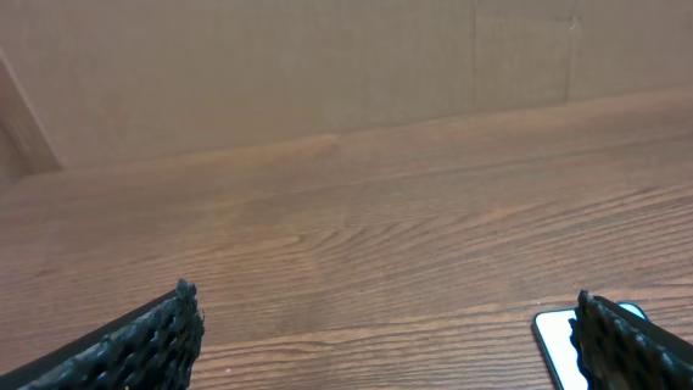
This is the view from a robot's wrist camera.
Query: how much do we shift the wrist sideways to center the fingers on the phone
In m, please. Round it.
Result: Right by 0.11 meters
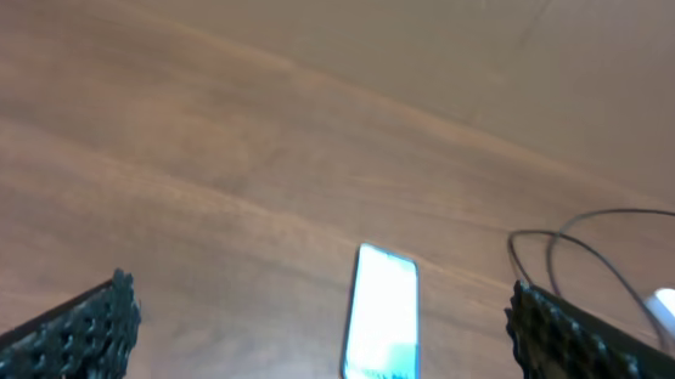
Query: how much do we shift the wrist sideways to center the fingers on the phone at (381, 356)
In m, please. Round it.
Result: Right by 0.05 meters
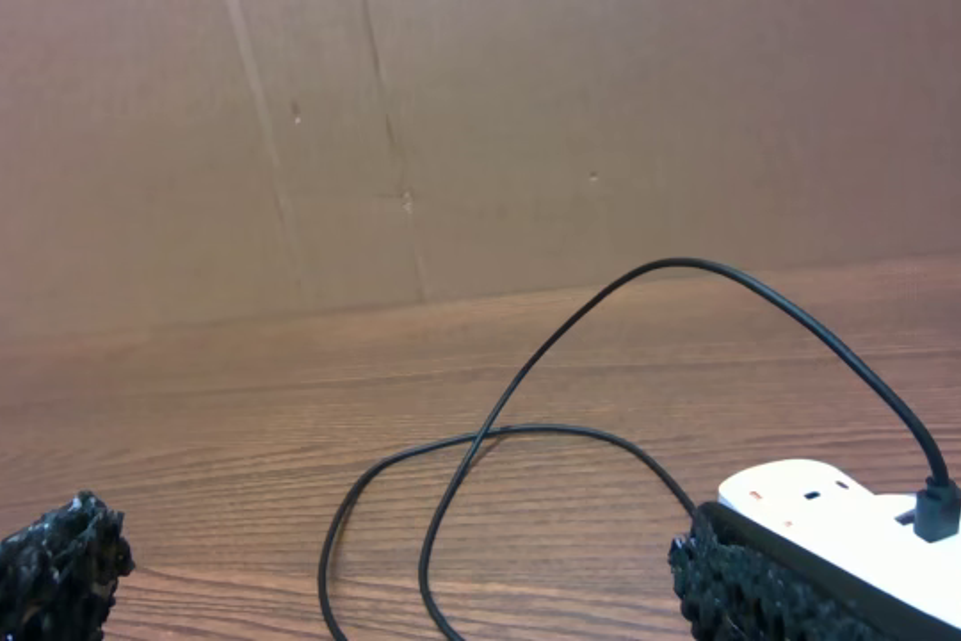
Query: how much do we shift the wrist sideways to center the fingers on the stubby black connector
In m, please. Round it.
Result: Right by 0.20 meters
